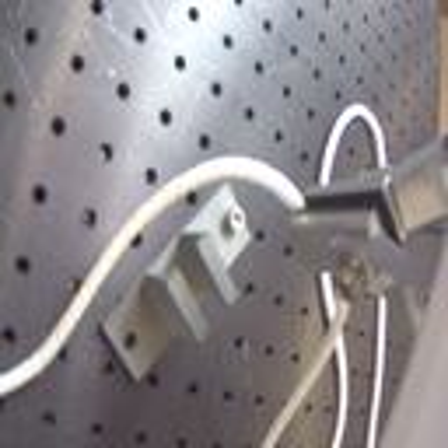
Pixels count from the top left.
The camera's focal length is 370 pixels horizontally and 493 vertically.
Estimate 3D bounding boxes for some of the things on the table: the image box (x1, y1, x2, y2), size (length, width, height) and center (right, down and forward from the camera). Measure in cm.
gray metal bracket: [102, 186, 252, 382], [8.6, 3.0, 2.9], [-1.5, 2.0, 17.3] cm

